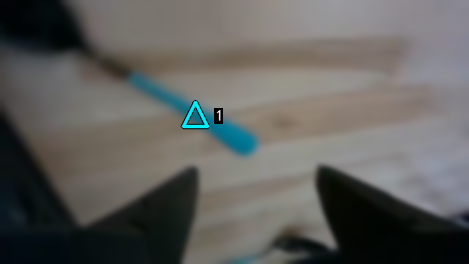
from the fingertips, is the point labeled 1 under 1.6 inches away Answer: nope
